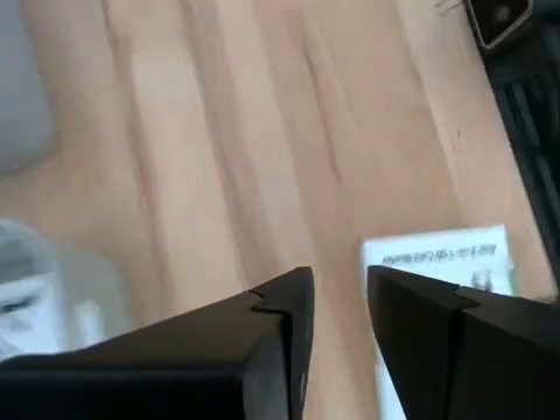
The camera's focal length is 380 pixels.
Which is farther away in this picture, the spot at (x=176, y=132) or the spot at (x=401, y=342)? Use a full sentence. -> Ranking the spot at (x=176, y=132) and the spot at (x=401, y=342) by depth, the farther comes out as the spot at (x=176, y=132).
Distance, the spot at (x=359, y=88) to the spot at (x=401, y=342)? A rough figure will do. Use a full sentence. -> The Euclidean distance from the spot at (x=359, y=88) to the spot at (x=401, y=342) measures 20 cm.
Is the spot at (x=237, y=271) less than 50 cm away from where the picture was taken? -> yes
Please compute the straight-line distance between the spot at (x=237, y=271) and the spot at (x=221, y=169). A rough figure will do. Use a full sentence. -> Between the spot at (x=237, y=271) and the spot at (x=221, y=169), the distance is 6 cm.
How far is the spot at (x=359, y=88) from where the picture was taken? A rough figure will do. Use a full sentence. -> The distance between the camera and the spot at (x=359, y=88) comes out to 24 cm.
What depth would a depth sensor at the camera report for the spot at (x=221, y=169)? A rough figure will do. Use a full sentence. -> The depth of the spot at (x=221, y=169) is 24 cm.
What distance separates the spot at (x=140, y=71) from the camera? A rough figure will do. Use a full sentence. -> The camera is separated from the spot at (x=140, y=71) by 25 cm.
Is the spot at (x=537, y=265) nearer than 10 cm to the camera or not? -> no
